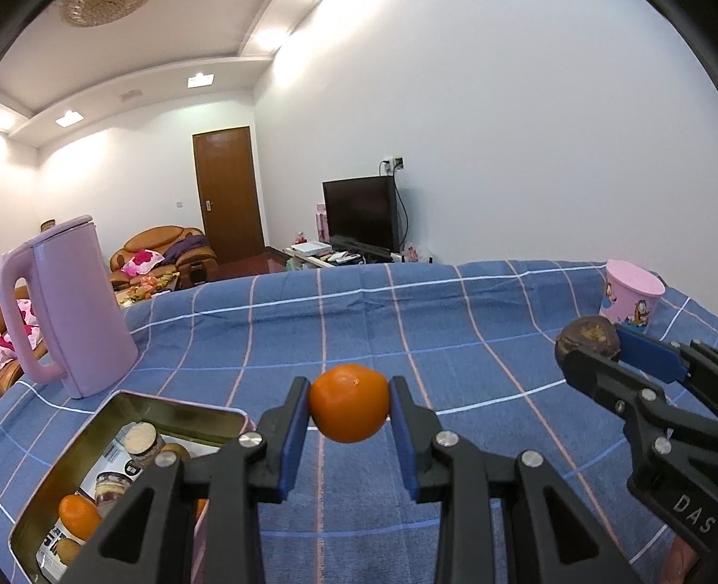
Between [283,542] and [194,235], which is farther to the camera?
[194,235]

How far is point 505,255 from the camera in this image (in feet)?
3.785

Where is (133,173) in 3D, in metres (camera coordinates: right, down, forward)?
(-3.058, -1.715, 2.800)

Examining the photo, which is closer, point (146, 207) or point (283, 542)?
point (283, 542)

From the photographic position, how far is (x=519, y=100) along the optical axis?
83.2cm

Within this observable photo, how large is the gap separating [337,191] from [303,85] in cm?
134.6

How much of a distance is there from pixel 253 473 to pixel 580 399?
264mm

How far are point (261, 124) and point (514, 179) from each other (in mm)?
3624

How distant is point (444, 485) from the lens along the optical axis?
0.061 metres

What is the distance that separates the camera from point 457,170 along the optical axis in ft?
4.071

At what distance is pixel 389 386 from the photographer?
0.111 meters

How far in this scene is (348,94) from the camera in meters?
1.725

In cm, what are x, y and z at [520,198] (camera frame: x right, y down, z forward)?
(66.6, -39.6, 100.7)

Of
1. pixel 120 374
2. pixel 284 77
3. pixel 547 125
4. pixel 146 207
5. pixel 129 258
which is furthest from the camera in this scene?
pixel 146 207

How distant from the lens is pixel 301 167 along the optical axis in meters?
2.661

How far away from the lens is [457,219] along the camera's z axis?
4.390ft

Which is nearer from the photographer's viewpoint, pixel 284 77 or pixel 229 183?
pixel 284 77

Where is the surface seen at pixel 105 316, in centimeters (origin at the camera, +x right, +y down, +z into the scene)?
(-32.2, 2.4, 25.9)

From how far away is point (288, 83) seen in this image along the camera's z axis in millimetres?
2413

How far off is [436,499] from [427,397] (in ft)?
0.572

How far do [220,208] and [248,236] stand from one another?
2.047ft

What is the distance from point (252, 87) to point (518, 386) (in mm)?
4857

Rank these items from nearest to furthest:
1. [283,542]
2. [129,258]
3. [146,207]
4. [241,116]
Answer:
[283,542] → [129,258] → [146,207] → [241,116]
